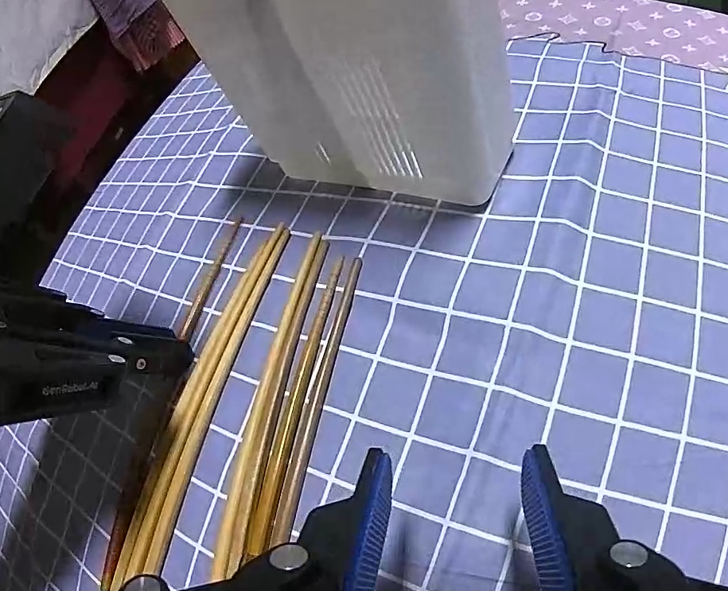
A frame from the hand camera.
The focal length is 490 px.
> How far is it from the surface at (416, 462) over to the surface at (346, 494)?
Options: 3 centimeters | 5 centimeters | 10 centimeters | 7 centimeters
3 centimeters
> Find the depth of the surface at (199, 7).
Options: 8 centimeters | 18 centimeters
18 centimeters
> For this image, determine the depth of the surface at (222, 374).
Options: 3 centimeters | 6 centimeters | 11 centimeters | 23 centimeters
23 centimeters
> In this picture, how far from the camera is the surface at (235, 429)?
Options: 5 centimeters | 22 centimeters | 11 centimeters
22 centimeters
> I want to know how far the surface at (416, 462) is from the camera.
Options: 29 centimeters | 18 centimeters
18 centimeters
